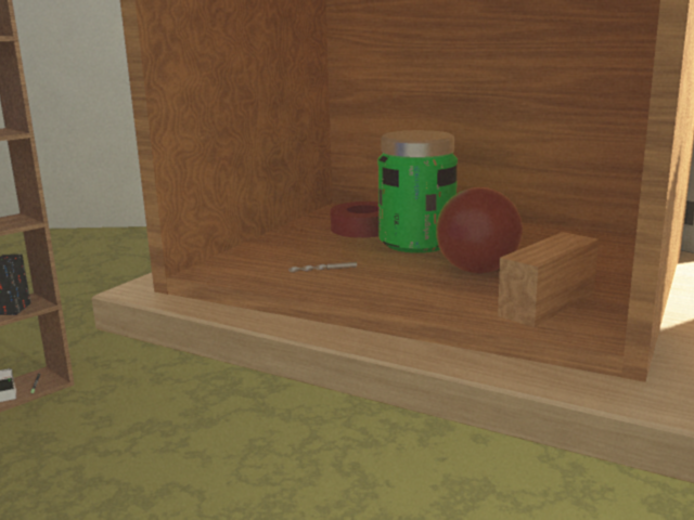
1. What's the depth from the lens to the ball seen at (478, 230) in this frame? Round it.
Approx. 53 cm
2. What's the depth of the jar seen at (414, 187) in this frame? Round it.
Approx. 59 cm
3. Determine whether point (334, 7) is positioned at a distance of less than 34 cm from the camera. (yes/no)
No
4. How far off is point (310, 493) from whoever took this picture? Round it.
Approx. 180 cm
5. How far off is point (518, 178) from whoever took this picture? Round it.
Approx. 69 cm
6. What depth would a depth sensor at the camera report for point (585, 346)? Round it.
Approx. 43 cm
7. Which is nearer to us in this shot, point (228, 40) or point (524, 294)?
Point (524, 294)
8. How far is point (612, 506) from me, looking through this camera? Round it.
Approx. 171 cm
